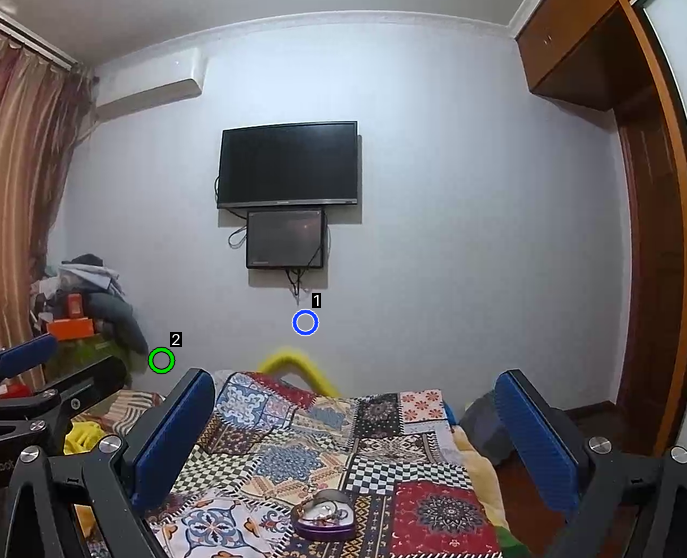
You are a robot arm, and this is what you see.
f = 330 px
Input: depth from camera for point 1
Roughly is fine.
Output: 1.7 m.
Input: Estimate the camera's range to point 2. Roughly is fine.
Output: 1.7 m.
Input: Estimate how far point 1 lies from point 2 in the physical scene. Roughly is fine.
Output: 0.9 m.
